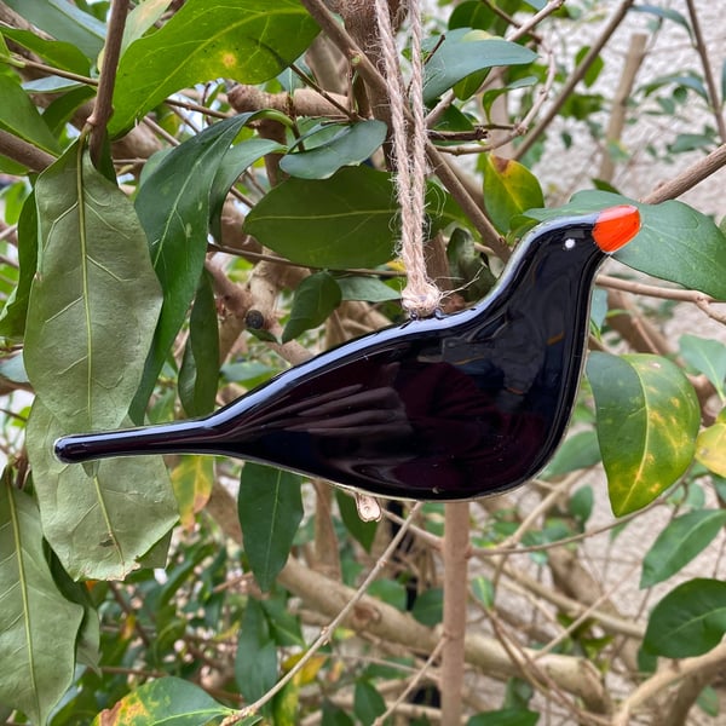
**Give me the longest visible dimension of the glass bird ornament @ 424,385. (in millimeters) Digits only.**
121

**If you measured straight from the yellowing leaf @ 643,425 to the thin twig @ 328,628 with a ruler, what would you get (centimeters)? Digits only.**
9.7

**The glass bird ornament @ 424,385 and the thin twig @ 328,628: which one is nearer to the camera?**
glass bird ornament

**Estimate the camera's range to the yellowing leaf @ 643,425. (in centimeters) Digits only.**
26.4

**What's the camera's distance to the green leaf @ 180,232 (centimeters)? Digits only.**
23.6

